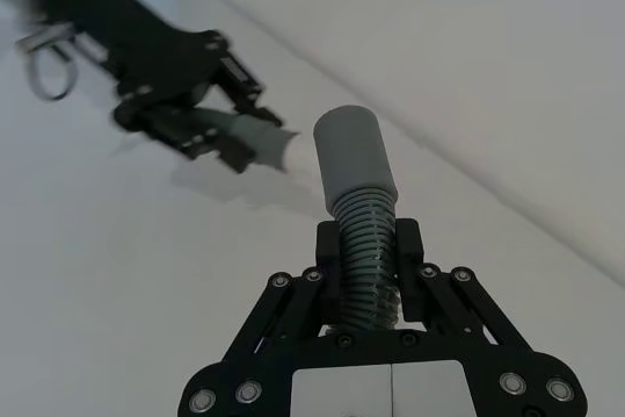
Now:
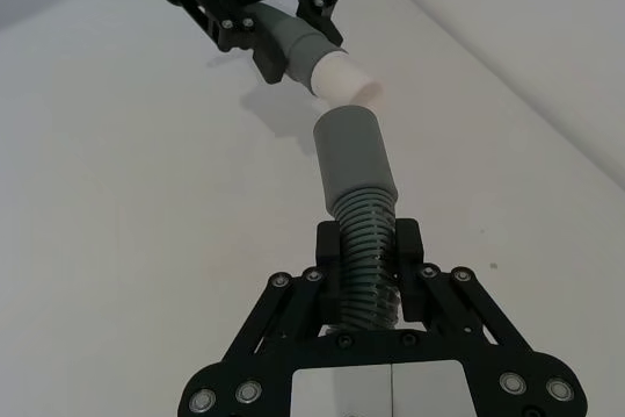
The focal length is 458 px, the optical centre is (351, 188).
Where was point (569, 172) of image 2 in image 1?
[453, 202]
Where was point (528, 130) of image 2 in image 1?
[410, 166]
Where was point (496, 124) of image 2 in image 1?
hidden
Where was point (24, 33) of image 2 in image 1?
out of view
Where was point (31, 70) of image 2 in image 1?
out of view
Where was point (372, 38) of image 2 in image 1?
hidden
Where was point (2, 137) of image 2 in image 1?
out of view
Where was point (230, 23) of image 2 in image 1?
moved
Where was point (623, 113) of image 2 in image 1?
[492, 139]
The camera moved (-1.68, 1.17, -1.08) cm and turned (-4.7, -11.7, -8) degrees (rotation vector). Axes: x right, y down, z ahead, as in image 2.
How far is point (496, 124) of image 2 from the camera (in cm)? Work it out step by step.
Match in image 1: hidden, so can't triangulate
Depth ~ 40.3 cm
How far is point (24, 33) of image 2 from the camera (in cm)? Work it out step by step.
Match in image 1: out of view, so can't triangulate
Depth ~ 44.5 cm
